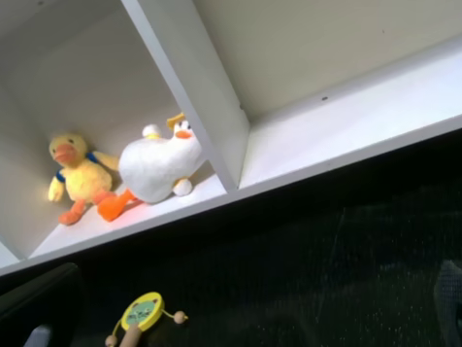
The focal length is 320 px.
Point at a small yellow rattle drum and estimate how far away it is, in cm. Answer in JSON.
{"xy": [145, 311], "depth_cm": 34.8}
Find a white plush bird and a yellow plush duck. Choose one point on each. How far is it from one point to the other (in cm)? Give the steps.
White plush bird: pixel (160, 160), depth ≈ 34.9 cm
Yellow plush duck: pixel (82, 175), depth ≈ 46.3 cm
Gap across the image ≈ 14.2 cm
Depth gap = 46.3 − 34.9 = 11.4 cm
Distance = √(gap across the image² + depth gap²) = √(14.2² + 11.4²) = 18.2 cm
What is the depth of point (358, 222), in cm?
33.6
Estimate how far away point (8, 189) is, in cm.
43.2
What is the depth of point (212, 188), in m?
0.35
